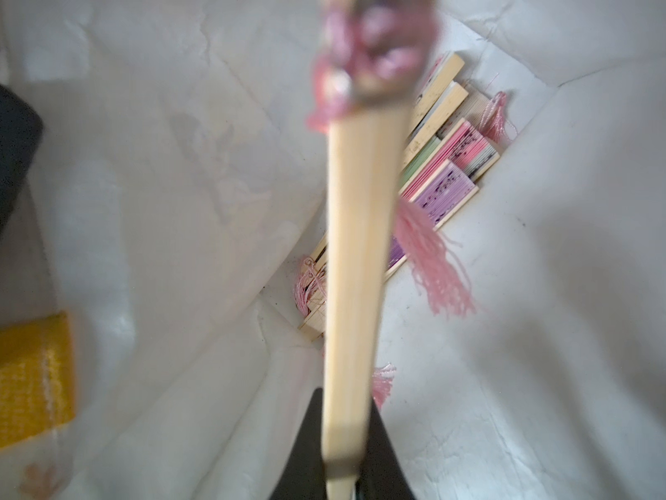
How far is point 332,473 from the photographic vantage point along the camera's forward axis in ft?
0.229

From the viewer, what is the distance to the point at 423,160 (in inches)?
9.35

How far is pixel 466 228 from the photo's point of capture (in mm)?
211

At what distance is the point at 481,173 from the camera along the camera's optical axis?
0.703 feet

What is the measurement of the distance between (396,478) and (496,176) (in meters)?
0.208

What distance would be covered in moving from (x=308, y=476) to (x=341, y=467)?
11 millimetres

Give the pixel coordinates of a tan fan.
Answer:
(358,217)

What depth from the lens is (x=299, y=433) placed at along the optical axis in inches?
2.91

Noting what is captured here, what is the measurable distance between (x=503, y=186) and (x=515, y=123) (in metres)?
0.049

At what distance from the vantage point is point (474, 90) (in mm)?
238

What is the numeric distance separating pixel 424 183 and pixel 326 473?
0.211m

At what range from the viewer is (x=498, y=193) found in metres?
0.202

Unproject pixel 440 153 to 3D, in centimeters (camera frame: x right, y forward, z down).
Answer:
(9.1, 22.9, -7.6)

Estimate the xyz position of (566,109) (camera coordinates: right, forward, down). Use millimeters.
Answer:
(160, 182, -90)

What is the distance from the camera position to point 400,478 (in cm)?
6.0
